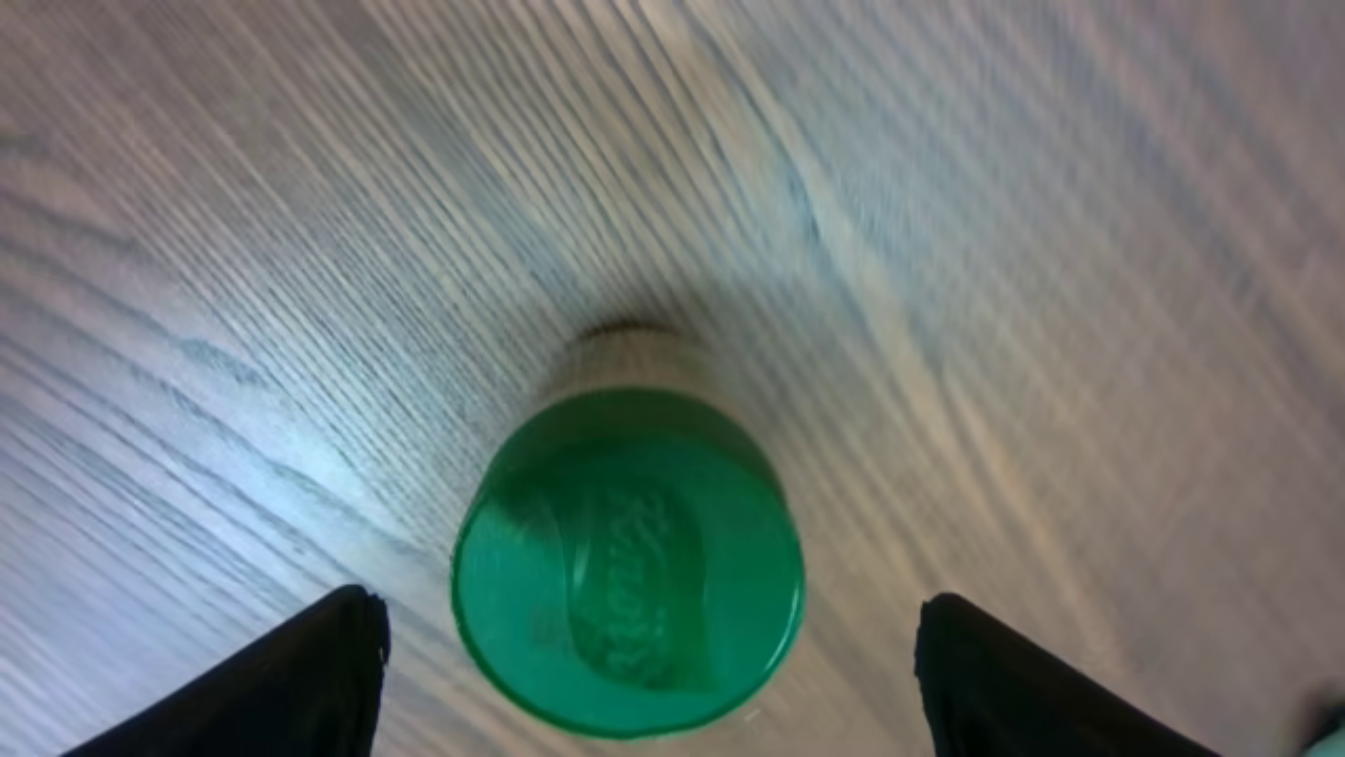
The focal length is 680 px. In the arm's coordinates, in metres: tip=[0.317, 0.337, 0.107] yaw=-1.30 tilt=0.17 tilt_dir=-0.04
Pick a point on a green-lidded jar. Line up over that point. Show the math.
Green-lidded jar: pixel (627, 577)
Where the gripper would land: (659, 541)
Error right in the image ≈ -0.005 m
Error up in the image ≈ -0.006 m
Image right, in the arm's axes = (cos(yaw), sin(yaw)) = (cos(-1.30), sin(-1.30)) = (0.267, -0.964)
Image up, in the arm's axes = (-sin(yaw), cos(yaw)) = (0.964, 0.267)
Move = error right × image right + error up × image up = -0.005 × (0.267, -0.964) + (-0.006) × (0.964, 0.267) = (-0.007, 0.003) m
Goal = tip + move = (0.317, 0.337) + (-0.007, 0.003) = (0.310, 0.340) m
Length of the move = √((-0.007)² + 0.003²) = 0.008 m
Lined up before the move (within 0.02 m)? 0.008 < 0.02, so yes
